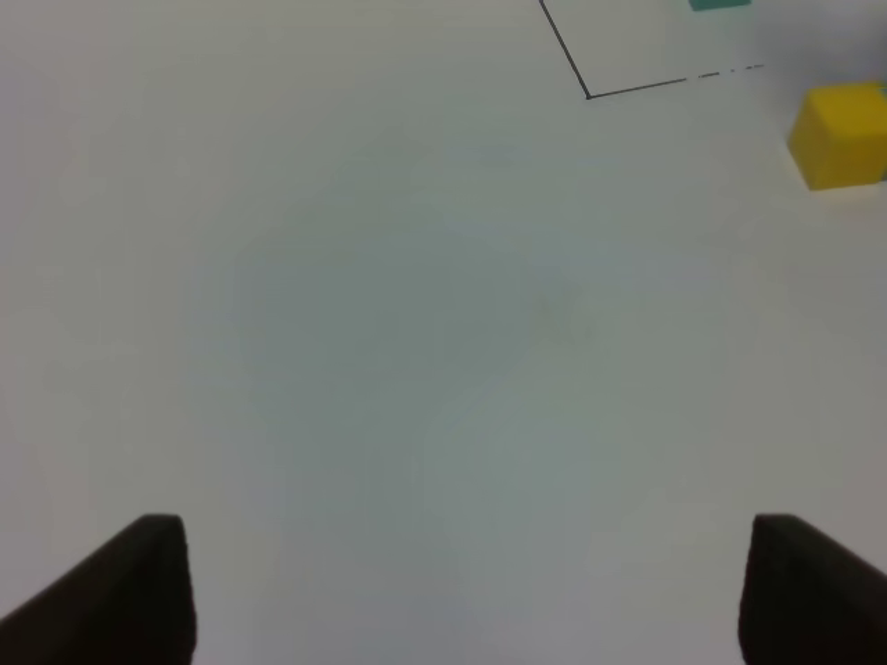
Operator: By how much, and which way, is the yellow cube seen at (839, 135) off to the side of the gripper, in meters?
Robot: Right 0.212 m
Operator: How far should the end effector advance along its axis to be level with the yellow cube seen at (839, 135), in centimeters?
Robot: 37.0 cm
